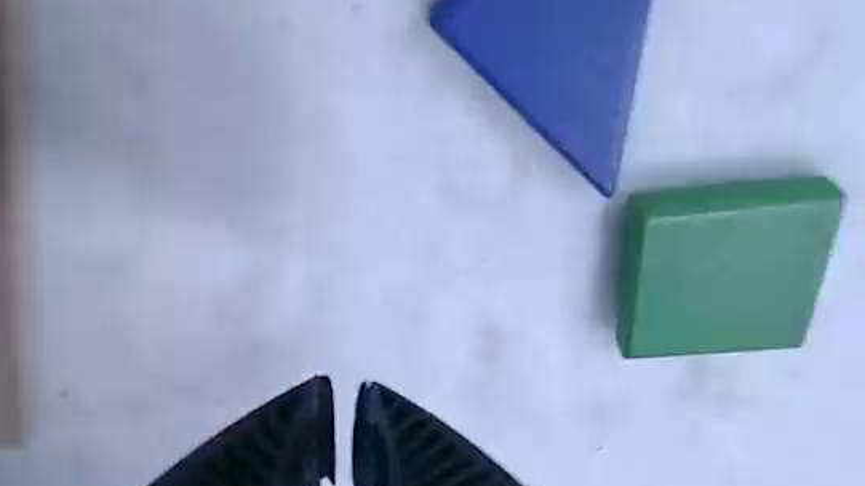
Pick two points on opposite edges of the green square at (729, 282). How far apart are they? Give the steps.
True span ≈ 3.4 cm
Edge pixels: (724, 181), (734, 351)
Span in pixels = √((734 - 724)² + (351 - 181)²) = 170 px
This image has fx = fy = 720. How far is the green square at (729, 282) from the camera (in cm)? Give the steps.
Depth = focal length × true span / span in pixels = 720 × 3.4 / 170 = 14.4 cm
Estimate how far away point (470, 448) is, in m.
0.110
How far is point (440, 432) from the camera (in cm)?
11.4
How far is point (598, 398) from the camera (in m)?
0.163
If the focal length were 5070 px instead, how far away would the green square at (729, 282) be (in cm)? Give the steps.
Depth = focal length × true span / span in pixels = 5070 × 3.4 / 170 = 101.4 cm
